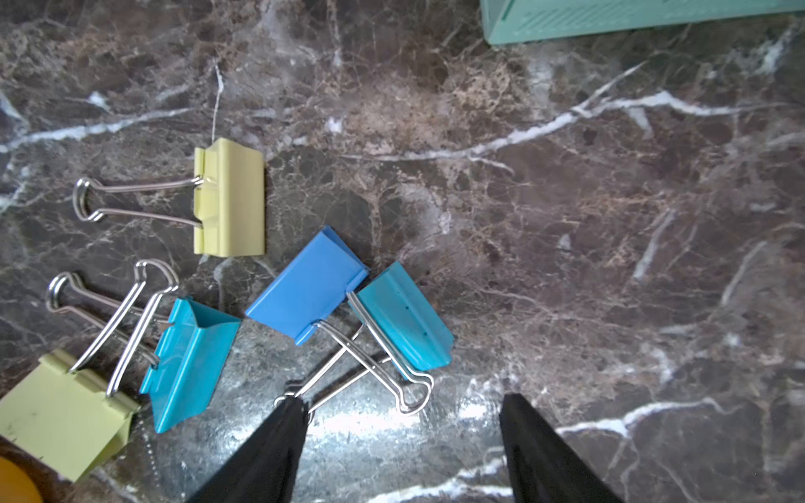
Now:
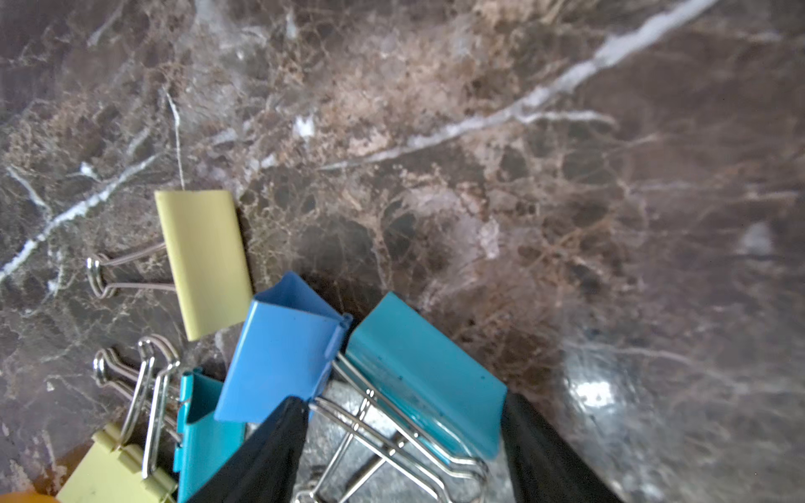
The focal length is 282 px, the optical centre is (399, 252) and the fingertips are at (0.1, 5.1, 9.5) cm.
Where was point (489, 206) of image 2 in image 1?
[447, 203]
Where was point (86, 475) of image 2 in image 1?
[27, 397]
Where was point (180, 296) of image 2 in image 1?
[222, 222]
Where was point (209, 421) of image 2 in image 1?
[202, 344]
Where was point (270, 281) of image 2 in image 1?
[281, 229]
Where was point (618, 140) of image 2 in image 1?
[513, 181]
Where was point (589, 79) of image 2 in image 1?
[504, 147]
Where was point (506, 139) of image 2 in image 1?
[461, 167]
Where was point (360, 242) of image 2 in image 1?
[361, 210]
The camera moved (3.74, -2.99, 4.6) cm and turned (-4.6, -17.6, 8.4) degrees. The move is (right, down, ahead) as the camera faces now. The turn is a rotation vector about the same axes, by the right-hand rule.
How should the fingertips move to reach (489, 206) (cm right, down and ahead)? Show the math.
Match in image 1: (447, 203)
Lens distortion: small
With the camera's turn undone = (447, 203) rotated by (4.6, 17.6, -8.4) degrees = (535, 158)
Shift in y = 158 - 206 = -48 px
Pixels from centre = 158 - 252 = -94 px
Depth = (focal length * move down - pixels from centre * move ahead) / shift = (282 * (-2.99) - (-94) * 4.6) / (-48) = (-843.18 - (-432.4)) / (-48) = -410.78 / (-48) = 8.6 cm
Right of the camera = (x - centre x) * depth / focal length = (489 - 399) * 8.6 / 282 = 2.7 cm
Down from the camera = (y - centre y) * depth / focal length = (206 - 252) * 8.6 / 282 = -1.4 cm
Offset = (right, down, depth) - fingertips = (2.7, -1.4, 8.6) - (0.1, 5.1, 9.5) = (2.6, -6.5, -0.9) cm
Between the fingers? no
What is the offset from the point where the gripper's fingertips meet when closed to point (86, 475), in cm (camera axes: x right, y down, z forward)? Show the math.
Match in image 1: (27, 397)
Lens distortion: small
With the camera's turn undone = (27, 397) rotated by (4.6, 17.6, -8.4) degrees = (222, 370)
Shift in x = 222 - 86 = 136 px
Pixels from centre = 222 - 399 = -177 px
Depth = (focal length * move right - pixels from centre * move ahead) / shift = (282 * 3.74 - (-177) * 4.6) / 136 = (1054.68 - (-814.2)) / 136 = 1868.88 / 136 = 13.7 cm
Right of the camera ≈ -15.2 cm
Down from the camera ≈ 10.1 cm
Offset = (right, down, depth) - fingertips = (-15.2, 10.1, 13.7) - (0.1, 5.1, 9.5) = (-15.3, 5.0, 4.2) cm
Between the fingers? no
